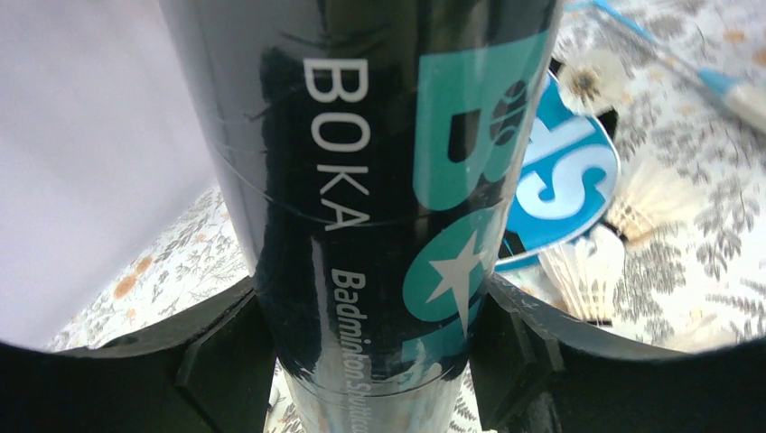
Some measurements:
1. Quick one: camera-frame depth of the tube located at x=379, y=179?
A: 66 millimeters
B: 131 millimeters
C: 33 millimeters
A: 66 millimeters
